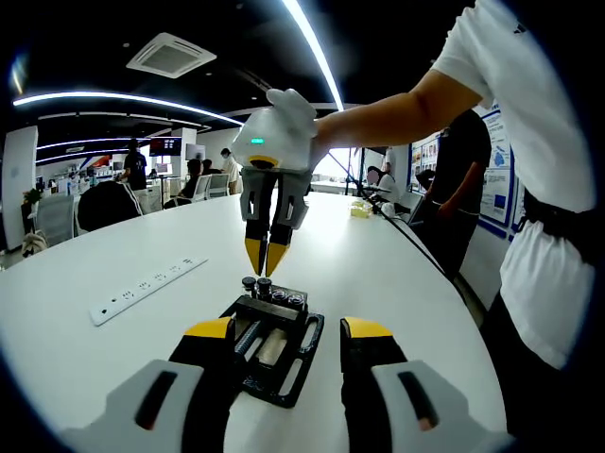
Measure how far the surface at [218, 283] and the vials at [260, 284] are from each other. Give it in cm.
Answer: 13.7 cm
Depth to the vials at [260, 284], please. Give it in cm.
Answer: 24.6 cm
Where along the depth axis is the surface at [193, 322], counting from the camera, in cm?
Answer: 23.4 cm
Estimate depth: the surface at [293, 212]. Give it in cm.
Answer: 24.6 cm
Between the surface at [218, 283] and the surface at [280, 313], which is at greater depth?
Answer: the surface at [218, 283]
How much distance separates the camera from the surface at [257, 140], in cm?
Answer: 19.0 cm
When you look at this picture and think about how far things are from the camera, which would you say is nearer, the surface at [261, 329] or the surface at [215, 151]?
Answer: the surface at [261, 329]
